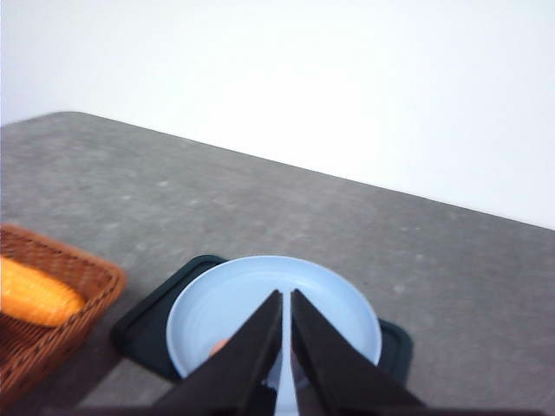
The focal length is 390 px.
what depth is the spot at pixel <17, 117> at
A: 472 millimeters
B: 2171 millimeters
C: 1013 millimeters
C
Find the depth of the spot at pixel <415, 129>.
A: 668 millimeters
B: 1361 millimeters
A
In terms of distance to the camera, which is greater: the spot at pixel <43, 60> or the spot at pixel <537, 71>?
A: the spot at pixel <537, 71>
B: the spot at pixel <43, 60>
B
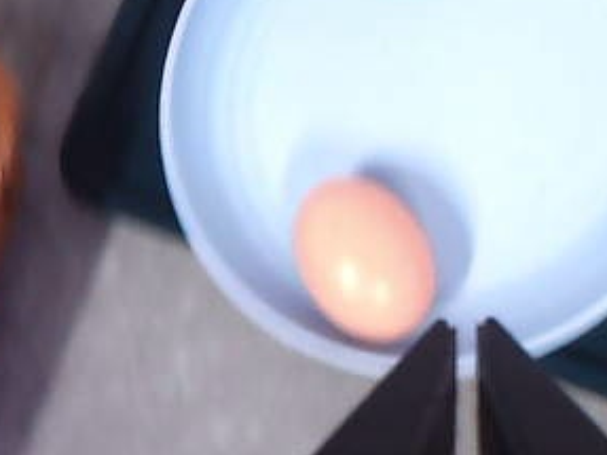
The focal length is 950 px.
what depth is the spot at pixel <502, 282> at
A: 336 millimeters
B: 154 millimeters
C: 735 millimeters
A
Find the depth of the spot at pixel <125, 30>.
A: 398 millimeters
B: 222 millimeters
A
